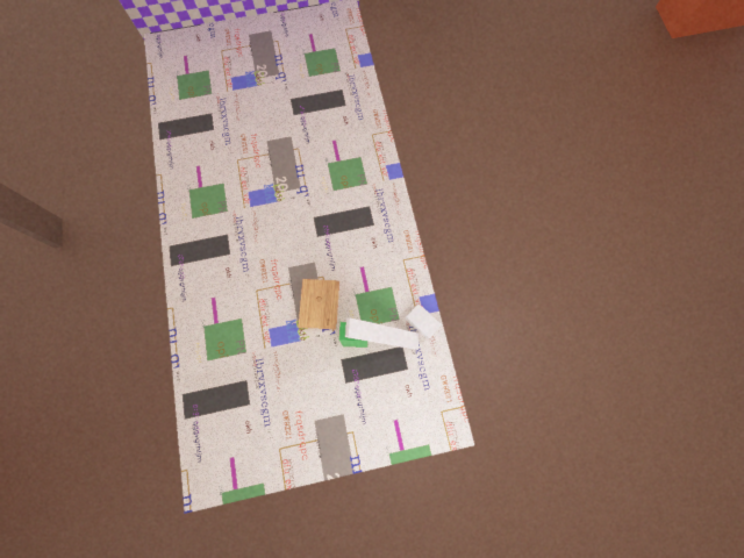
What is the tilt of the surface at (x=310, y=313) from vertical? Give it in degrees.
90

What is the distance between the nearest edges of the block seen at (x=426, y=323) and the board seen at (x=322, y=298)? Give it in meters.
0.176

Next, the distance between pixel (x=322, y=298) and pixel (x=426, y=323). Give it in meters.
0.273

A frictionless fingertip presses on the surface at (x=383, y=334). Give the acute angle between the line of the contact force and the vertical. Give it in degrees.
47

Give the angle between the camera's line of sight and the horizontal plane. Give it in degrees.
74

